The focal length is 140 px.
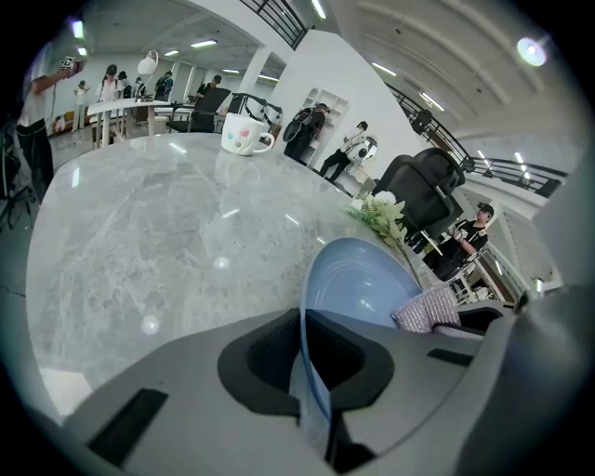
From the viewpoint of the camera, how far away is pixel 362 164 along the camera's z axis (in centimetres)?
277.5

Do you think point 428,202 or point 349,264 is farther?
point 428,202

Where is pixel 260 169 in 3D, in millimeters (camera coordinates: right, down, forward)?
(-91, -166, 298)

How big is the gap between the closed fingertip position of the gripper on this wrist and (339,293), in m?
0.055

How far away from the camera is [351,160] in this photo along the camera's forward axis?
2542mm

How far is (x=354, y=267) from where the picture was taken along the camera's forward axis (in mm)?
185

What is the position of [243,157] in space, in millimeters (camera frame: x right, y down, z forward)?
(-143, -210, 307)

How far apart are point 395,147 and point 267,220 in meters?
3.702

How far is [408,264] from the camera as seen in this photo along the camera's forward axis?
0.331 metres

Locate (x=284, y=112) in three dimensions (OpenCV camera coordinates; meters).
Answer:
(-0.378, -3.177, 2.743)

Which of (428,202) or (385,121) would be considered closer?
(428,202)

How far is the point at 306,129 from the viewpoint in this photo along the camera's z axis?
7.776ft

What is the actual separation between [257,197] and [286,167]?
0.234 metres

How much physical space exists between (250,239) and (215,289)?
0.225 ft

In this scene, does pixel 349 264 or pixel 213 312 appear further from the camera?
pixel 349 264

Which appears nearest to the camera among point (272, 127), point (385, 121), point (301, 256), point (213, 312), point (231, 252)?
point (213, 312)

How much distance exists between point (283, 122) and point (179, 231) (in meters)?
4.040

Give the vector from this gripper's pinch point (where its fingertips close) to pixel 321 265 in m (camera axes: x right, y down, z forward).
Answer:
(0.015, -0.027, 0.041)

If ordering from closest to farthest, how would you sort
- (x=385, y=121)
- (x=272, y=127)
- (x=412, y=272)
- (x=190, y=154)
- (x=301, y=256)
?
(x=301, y=256) < (x=190, y=154) < (x=412, y=272) < (x=385, y=121) < (x=272, y=127)

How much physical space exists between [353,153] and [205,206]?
3087mm

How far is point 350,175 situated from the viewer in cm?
292.8

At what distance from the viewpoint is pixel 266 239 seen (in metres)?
0.166

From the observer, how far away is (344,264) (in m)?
0.176

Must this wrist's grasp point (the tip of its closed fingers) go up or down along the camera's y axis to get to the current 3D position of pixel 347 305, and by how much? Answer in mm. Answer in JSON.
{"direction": "down", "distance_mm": 20}

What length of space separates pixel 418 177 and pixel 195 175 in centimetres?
81.1

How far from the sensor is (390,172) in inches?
21.65

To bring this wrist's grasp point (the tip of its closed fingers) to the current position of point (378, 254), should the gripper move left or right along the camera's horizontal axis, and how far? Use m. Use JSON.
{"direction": "right", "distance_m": 0.117}
